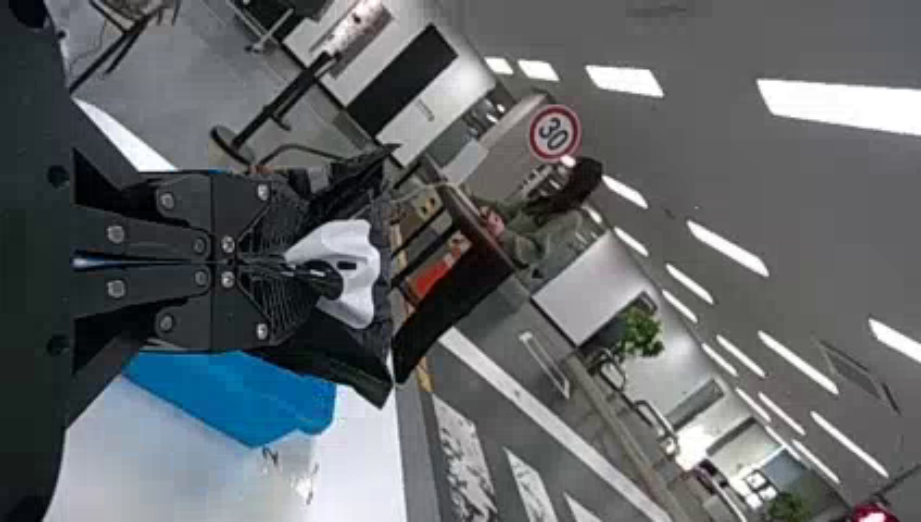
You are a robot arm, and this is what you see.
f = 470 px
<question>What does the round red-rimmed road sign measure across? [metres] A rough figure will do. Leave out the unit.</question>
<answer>0.4</answer>
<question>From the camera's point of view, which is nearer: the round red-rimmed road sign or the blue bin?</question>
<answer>blue bin</answer>
